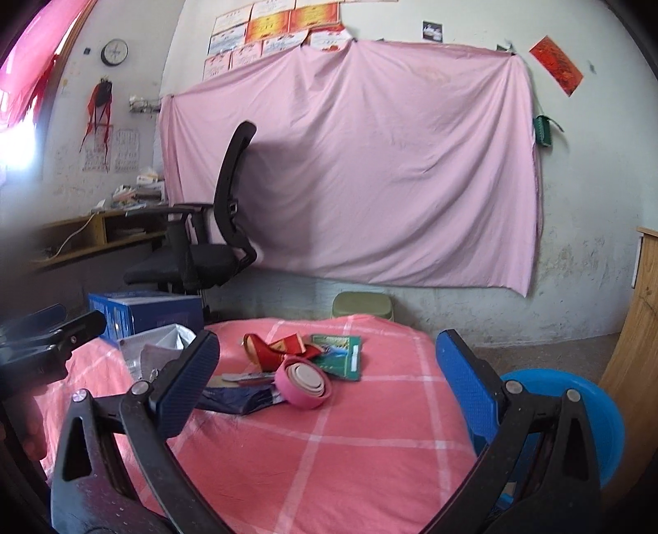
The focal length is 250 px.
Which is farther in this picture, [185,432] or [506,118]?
[506,118]

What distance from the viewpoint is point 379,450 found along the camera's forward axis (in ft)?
0.497

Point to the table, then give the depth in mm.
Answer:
(370, 452), 150 mm

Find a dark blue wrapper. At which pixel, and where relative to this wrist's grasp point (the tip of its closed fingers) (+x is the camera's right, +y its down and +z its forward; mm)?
(243, 399), offset (-74, 87, 66)

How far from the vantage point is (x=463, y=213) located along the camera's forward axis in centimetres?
88.3

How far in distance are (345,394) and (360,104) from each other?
3.434ft

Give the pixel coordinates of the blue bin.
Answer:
[607, 434]

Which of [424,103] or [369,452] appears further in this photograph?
[424,103]

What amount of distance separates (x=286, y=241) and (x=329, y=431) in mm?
971

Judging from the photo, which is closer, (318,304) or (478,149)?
(478,149)

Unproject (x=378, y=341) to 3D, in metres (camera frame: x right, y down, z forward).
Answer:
(0.071, 0.106, 0.320)

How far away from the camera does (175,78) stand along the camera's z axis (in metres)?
1.094

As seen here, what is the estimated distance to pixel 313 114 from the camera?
95.2 cm

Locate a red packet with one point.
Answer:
(280,347)

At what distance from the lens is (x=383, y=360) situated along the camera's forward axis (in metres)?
0.284

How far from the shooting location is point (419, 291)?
1051mm

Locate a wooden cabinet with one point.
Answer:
[638, 349]

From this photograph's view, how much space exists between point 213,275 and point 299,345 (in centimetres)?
59.7

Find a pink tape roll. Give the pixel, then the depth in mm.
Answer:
[304,380], 214 mm

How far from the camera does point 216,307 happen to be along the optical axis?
4.455 ft

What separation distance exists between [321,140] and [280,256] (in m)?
0.542

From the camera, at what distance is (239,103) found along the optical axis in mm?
1004

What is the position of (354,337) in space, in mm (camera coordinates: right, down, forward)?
(39, 100, 321)
